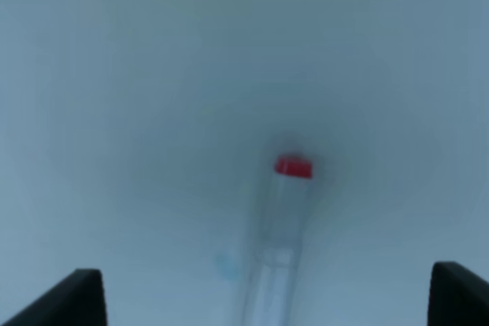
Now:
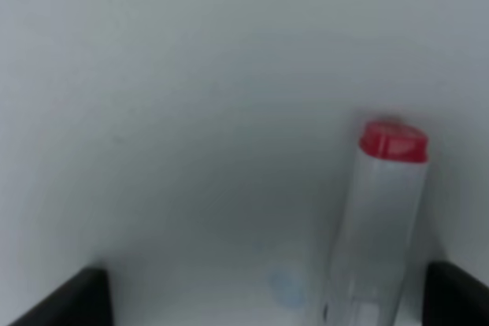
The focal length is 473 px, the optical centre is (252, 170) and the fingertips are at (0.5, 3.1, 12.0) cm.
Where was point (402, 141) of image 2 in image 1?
[297, 165]
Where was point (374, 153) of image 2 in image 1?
[281, 172]
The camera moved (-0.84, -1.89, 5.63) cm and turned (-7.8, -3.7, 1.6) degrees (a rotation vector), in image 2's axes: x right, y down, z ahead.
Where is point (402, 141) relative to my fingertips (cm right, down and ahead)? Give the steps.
Match in image 1: (297, 165)
Lens distortion: small
Corrected for the turn = (297, 165) rotated by (7.8, 3.7, -1.6) degrees = (328, 98)
Disparity in x = 328 - 402 = -74 px
Pixels from centre = 328 - 252 = 76 px
Depth = (focal length * move right - pixels from centre * move ahead) / disparity = (473 * (-0.84) - 76 * 5.63) / (-74) = (-397.32 - 427.88) / (-74) = -825.2 / (-74) = 11.2 cm
Right of the camera = (x - centre x) * depth / focal length = (402 - 252) * 11.2 / 473 = 3.6 cm
Down from the camera = (y - centre y) * depth / focal length = (141 - 170) * 11.2 / 473 = -0.7 cm
From the fingertips = (right, down, depth) - fingertips = (3.6, -0.7, 11.2) - (0.5, 3.1, 12.0) = (3.1, -3.8, -0.8) cm
Between the fingers? no
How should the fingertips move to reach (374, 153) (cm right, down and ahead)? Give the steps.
Match in image 1: (281, 172)
Lens distortion: small
Corrected for the turn = (281, 172) rotated by (7.8, 3.7, -1.6) degrees = (311, 106)
Disparity in x = 311 - 374 = -63 px
Pixels from centre = 311 - 252 = 59 px
Depth = (focal length * move right - pixels from centre * move ahead) / disparity = (473 * (-0.84) - 59 * 5.63) / (-63) = (-397.32 - 332.17) / (-63) = -729.49 / (-63) = 11.6 cm
Right of the camera = (x - centre x) * depth / focal length = (374 - 252) * 11.6 / 473 = 3.0 cm
Down from the camera = (y - centre y) * depth / focal length = (153 - 170) * 11.6 / 473 = -0.4 cm
From the fingertips = (right, down, depth) - fingertips = (3.0, -0.4, 11.6) - (0.5, 3.1, 12.0) = (2.5, -3.5, -0.4) cm
Between the fingers? no
